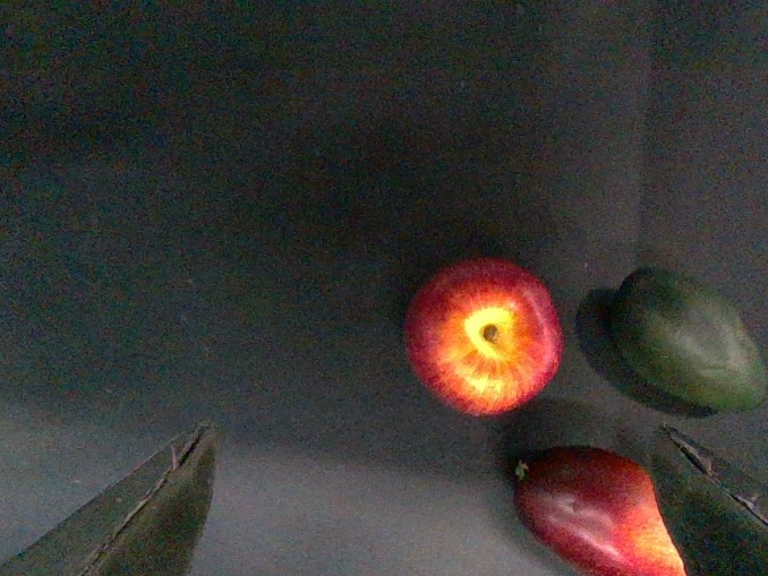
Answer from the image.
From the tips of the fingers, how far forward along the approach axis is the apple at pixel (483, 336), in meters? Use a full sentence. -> The gripper's remaining advance to be level with the apple at pixel (483, 336) is 0.144 meters.
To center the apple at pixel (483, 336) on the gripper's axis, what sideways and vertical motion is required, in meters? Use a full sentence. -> To center the apple at pixel (483, 336) on the tool axis, the gripper moves 0.038 meters right and 0.065 meters down.
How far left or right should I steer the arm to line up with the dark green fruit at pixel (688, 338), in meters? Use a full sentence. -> To line the gripper up with the dark green fruit at pixel (688, 338), it needs to move 0.151 meters right.
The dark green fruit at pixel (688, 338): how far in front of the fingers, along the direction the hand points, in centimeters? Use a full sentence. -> The forward distance from the fingertips along the approach axis to the dark green fruit at pixel (688, 338) is 16.0 centimeters.
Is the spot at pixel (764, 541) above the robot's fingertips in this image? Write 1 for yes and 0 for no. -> 0.
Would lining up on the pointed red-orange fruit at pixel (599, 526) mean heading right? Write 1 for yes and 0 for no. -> 1
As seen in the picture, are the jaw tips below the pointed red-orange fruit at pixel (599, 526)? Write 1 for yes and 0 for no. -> 0.
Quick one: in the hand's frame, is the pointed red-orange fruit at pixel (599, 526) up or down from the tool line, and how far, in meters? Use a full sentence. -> For the arm to point straight at the pointed red-orange fruit at pixel (599, 526), its up/down shift in the tool frame is 0.137 meters down.
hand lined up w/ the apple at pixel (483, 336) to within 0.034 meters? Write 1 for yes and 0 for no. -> 0
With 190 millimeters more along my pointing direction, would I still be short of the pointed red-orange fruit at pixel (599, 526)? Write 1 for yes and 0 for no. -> 0
